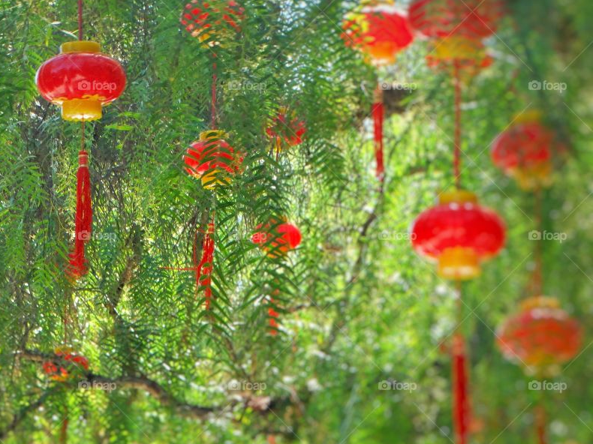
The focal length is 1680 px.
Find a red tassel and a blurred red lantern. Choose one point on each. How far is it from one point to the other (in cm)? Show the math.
Red tassel: pixel (461, 400), depth: about 429.9 cm
Blurred red lantern: pixel (458, 235), depth: about 424.7 cm
Offset across the image: about 42.1 cm
Depth offset = 429.9 - 424.7 = 5.2 cm
Straight-line distance = sqrt(offset across the image^2 + depth offset^2) = sqrt(42.1^2 + 5.2^2) = 42.4 cm
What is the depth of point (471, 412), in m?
4.363
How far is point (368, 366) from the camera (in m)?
4.734
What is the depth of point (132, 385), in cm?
551.9
